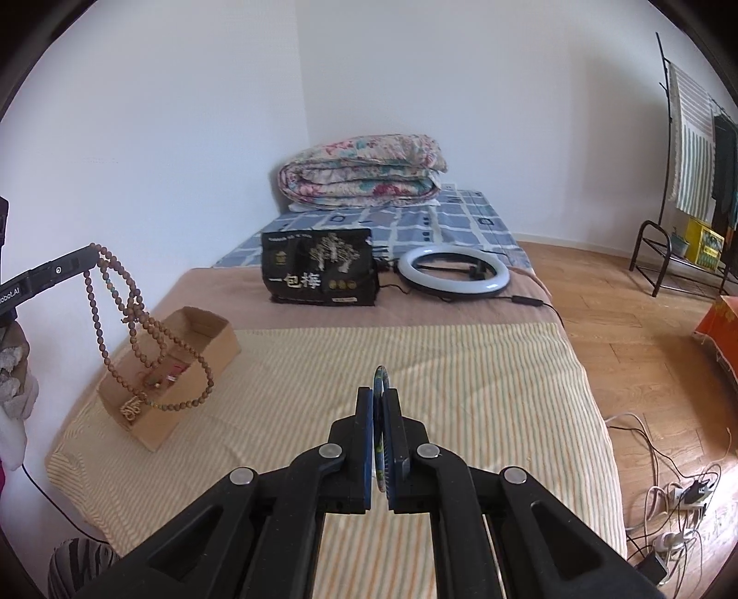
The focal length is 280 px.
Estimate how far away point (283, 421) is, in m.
0.35
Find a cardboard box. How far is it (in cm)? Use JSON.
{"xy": [206, 331], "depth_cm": 49.5}
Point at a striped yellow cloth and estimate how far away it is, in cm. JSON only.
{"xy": [503, 396], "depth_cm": 34.8}
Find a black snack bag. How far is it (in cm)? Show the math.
Pixel: (329, 267)
Opposite edges: (318, 230), (321, 304)
Size in pixels = √((321 − 318)² + (304 − 230)²) = 74 px
True size ≈ 14.6 cm
Depth = focal length × true size ÷ size in pixels = 280 × 14.6 ÷ 74 = 55.2 cm
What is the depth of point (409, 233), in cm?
90.0
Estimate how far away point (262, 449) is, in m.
0.32
